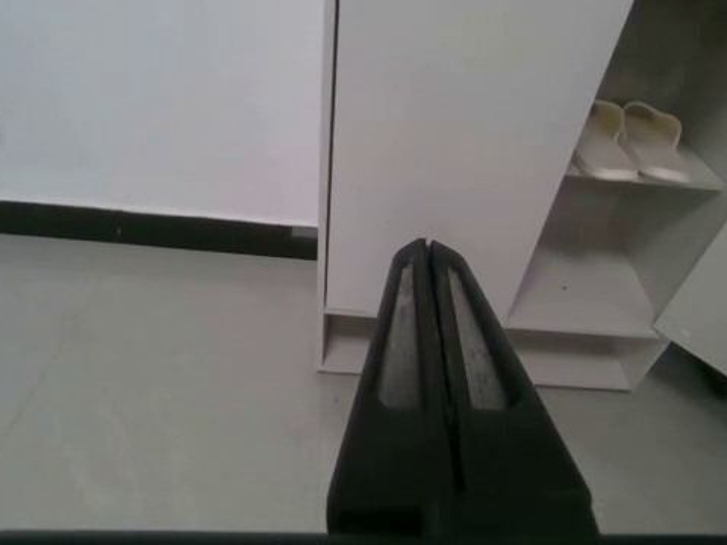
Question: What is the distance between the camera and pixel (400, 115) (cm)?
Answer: 45.4 centimeters

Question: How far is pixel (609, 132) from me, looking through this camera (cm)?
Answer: 60.9 centimeters

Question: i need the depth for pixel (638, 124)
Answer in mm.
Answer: 620 millimeters

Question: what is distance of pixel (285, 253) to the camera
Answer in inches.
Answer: 35.1 inches

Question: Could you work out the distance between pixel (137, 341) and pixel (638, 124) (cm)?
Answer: 75.5 centimeters

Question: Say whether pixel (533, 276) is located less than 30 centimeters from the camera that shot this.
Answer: no

